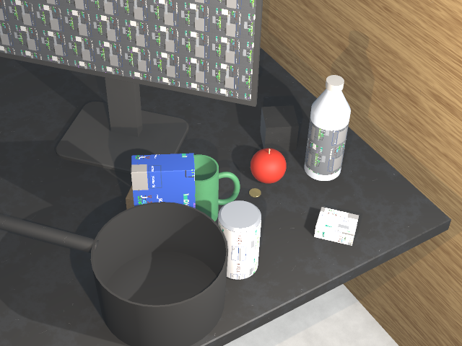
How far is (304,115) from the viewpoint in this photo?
1533 mm

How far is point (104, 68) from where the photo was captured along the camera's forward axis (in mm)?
1354

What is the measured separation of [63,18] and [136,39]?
133mm

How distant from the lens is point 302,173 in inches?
55.61

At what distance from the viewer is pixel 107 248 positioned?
118.3cm

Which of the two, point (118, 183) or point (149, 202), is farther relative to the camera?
point (118, 183)

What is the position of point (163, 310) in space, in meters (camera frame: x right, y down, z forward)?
(-0.093, 0.189, 1.056)

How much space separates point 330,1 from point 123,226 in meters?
0.805

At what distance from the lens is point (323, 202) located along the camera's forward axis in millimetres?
1359

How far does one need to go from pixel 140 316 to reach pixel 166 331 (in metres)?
0.048

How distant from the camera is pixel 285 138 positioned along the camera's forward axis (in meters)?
1.432

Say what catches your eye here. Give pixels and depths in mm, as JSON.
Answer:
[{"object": "bottle", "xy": [328, 132], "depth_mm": 1318}, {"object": "pot", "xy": [151, 271], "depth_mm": 1234}]

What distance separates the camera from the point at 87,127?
147.6 centimetres

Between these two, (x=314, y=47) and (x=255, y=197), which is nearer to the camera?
(x=255, y=197)

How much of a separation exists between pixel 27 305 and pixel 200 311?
0.286 metres

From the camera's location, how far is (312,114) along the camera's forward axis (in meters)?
1.320

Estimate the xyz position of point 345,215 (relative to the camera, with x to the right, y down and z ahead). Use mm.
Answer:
(194, 73, 1298)

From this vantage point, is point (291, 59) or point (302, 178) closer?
point (302, 178)
